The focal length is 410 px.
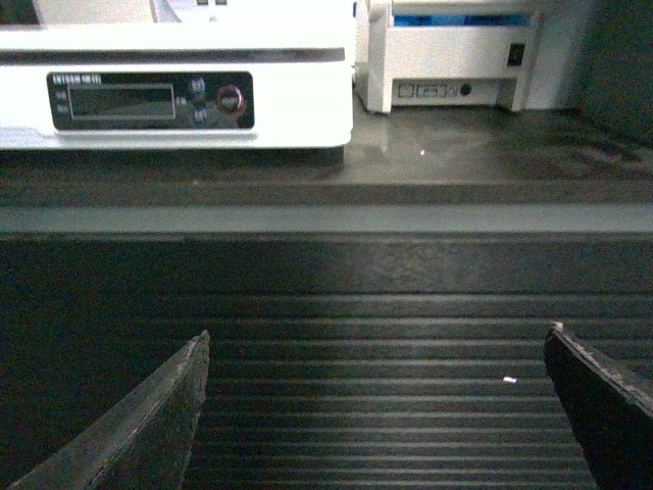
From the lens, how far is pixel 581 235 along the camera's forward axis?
0.29 m

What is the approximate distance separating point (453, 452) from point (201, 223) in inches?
12.64

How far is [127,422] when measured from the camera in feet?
0.24

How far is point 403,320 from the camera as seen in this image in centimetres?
32.4

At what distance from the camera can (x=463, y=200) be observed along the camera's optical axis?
27.9cm

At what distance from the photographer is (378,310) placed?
0.32 metres

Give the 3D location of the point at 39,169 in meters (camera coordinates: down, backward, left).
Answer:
(-0.059, -0.295, 0.210)

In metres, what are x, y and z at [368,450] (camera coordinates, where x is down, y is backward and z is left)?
(0.194, -0.402, -0.036)

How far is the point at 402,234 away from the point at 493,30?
0.26m

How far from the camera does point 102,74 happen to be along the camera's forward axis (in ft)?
0.86

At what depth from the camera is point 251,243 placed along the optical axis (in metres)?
0.29

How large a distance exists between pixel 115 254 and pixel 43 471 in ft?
0.85

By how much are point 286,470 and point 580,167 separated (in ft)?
1.25

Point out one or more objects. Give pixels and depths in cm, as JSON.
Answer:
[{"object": "white box-shaped machine", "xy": [458, 61], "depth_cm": 42.1}, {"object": "scale", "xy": [204, 91], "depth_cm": 26.4}]

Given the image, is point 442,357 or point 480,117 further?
point 480,117

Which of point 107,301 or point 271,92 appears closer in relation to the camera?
point 271,92

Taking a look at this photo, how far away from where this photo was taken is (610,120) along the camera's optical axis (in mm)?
391

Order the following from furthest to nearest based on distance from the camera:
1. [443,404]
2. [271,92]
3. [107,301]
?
[443,404], [107,301], [271,92]
